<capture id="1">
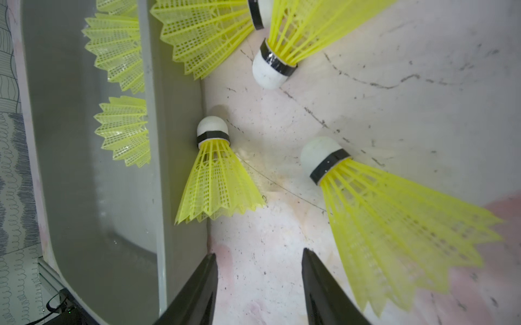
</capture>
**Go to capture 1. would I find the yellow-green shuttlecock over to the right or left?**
Left

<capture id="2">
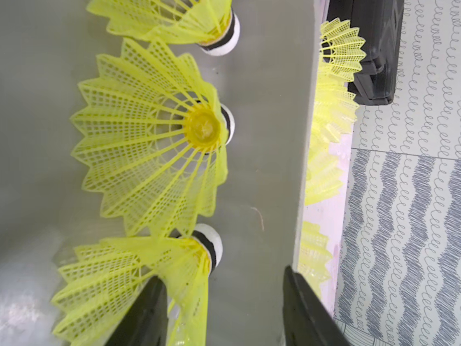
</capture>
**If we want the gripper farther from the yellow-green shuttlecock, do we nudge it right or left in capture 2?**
Left

